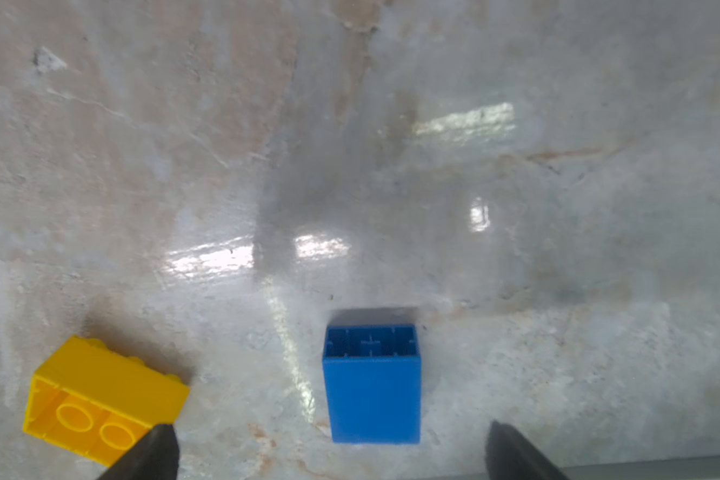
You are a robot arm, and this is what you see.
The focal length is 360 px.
Query: Between the blue brick at column 371, row 390 and the yellow brick at column 104, row 401, which has the larger pixel column number, counting from the image's left edge: the blue brick at column 371, row 390 or the yellow brick at column 104, row 401?
[A] the yellow brick
[B] the blue brick
Result: [B]
Query: I want to add a text label beside the yellow brick at column 104, row 401 on its side away from the gripper. Should it go to the left or right of the yellow brick at column 104, row 401?
[A] left
[B] right
Result: [A]
